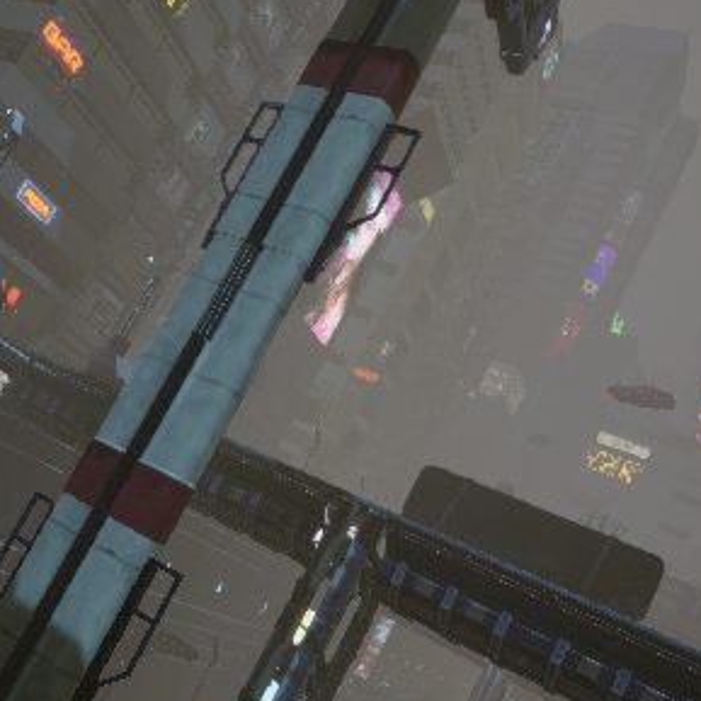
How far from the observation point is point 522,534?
23410mm

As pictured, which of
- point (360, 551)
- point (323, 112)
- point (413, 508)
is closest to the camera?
point (323, 112)

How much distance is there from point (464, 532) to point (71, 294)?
84.2 feet

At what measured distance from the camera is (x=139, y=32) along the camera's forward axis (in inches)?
1495

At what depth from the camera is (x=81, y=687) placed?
38.9ft

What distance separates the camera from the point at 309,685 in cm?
1874

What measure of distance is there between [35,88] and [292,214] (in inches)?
964

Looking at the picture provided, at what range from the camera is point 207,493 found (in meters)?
21.2

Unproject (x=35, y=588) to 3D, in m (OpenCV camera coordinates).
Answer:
(-5.44, 4.11, 12.63)

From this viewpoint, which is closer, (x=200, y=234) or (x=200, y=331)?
(x=200, y=331)

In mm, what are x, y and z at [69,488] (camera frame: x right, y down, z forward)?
(-5012, 2490, 13304)

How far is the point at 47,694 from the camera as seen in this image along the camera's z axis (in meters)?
11.7

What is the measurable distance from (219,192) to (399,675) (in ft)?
165

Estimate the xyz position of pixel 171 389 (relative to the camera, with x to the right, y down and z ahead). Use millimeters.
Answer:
(-3185, 742, 13532)

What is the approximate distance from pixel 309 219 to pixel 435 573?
29.6 ft

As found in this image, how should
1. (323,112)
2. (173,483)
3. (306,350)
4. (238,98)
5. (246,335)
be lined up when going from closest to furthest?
(173,483)
(246,335)
(323,112)
(238,98)
(306,350)

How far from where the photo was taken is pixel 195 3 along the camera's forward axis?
41.0m

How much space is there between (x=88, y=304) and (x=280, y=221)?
3317 centimetres

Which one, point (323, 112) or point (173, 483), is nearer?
point (173, 483)

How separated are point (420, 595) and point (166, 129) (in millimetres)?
32251

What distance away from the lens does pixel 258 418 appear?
59.2 metres

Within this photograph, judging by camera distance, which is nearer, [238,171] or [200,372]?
[200,372]

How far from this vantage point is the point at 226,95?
162 feet
